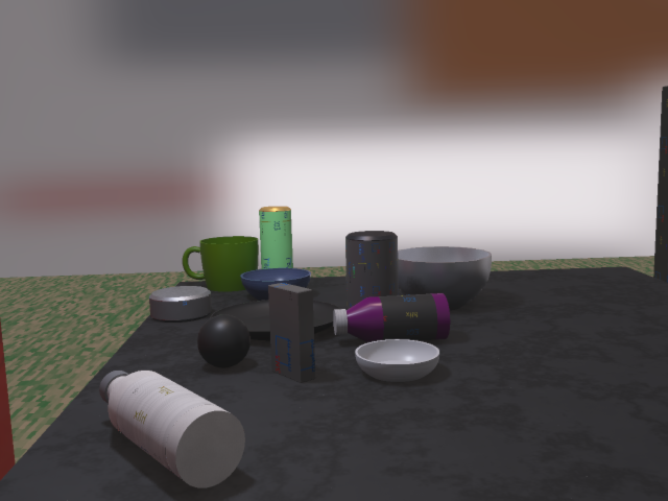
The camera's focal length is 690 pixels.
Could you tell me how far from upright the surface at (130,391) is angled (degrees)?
50
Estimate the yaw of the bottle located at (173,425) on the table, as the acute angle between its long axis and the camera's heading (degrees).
39
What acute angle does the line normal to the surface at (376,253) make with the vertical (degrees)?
90
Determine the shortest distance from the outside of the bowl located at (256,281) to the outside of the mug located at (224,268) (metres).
0.03
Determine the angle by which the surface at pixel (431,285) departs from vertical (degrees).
18
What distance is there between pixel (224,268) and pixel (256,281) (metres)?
0.12
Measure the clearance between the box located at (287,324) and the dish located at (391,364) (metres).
0.04
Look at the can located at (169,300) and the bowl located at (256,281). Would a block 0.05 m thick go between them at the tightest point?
Yes
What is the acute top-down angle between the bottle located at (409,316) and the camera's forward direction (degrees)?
83
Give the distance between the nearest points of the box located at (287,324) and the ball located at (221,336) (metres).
0.03
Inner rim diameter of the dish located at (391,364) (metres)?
0.08
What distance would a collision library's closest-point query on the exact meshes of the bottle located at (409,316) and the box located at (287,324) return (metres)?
0.08
